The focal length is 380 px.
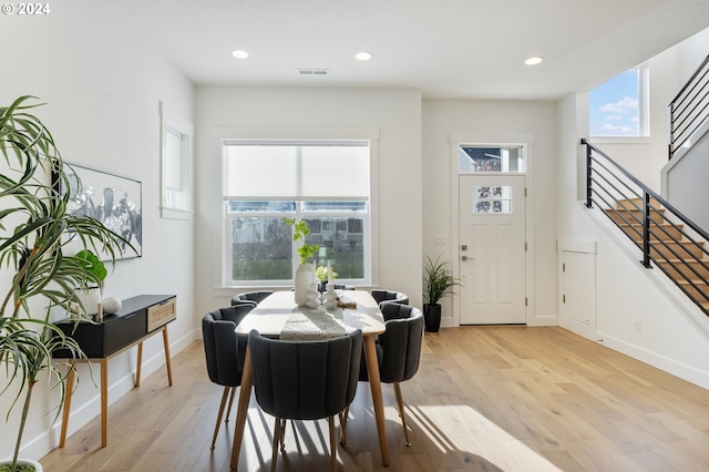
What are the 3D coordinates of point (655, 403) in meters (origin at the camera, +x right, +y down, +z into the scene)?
(2.21, 1.23, 2.78)

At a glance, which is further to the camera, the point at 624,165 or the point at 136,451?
the point at 624,165

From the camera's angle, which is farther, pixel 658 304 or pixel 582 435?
pixel 658 304

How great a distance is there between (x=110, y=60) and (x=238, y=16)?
104 centimetres

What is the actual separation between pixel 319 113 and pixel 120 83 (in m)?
2.17

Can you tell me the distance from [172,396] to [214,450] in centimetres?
97

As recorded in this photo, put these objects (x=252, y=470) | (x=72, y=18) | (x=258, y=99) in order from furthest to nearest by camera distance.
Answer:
(x=258, y=99)
(x=72, y=18)
(x=252, y=470)

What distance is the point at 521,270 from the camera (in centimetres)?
511

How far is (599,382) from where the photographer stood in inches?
125

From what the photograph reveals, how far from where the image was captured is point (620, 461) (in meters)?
2.10

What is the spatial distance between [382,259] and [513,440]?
8.48ft

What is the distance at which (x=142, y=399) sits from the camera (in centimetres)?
291

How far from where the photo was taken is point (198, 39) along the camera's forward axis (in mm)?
3422

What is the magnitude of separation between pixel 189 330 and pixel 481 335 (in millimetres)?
3482

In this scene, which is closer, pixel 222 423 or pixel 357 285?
pixel 222 423

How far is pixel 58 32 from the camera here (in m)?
2.35

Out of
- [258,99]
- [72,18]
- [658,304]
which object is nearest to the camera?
[72,18]

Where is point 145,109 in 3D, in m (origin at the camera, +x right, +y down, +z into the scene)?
(-1.88, -1.14, 3.41)

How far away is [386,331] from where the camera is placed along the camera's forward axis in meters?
2.17

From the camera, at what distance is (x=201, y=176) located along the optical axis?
4.57 meters

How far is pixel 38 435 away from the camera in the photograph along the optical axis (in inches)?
84.3

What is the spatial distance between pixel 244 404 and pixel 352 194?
3088 mm

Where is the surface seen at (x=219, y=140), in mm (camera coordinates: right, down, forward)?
(-1627, -1159, 4578)
